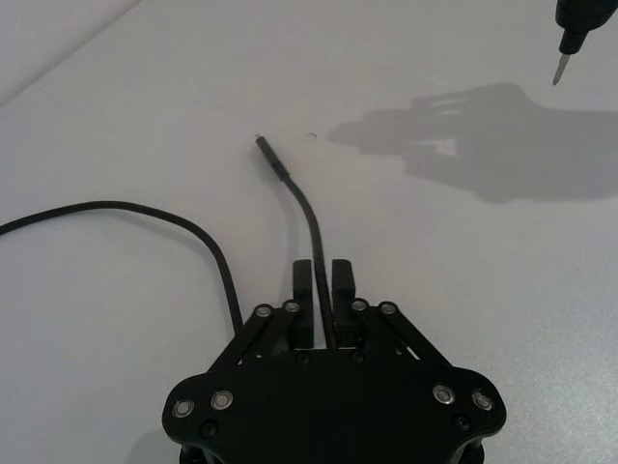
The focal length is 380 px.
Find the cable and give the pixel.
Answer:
(306,207)

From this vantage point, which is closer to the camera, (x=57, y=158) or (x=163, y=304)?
(x=163, y=304)

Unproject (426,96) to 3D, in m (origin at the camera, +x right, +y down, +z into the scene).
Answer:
(0.086, -0.099, 0.274)

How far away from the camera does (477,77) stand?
0.28m

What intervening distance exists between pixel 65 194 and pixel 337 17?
278 millimetres

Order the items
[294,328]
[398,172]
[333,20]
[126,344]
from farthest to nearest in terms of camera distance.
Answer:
[333,20] → [398,172] → [126,344] → [294,328]

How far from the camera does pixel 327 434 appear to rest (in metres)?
0.09

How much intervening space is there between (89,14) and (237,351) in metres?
0.39

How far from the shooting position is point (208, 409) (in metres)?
0.10

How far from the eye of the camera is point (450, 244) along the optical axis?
197 millimetres

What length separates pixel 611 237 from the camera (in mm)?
191

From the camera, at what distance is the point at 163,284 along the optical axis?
7.94 inches

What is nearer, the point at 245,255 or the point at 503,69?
the point at 245,255

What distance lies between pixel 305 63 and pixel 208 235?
0.18 meters

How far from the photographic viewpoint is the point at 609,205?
0.665 feet

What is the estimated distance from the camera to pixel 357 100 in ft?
0.92

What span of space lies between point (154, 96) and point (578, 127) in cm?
30.6

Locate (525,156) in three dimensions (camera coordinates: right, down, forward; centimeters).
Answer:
(13.2, -4.7, 22.9)
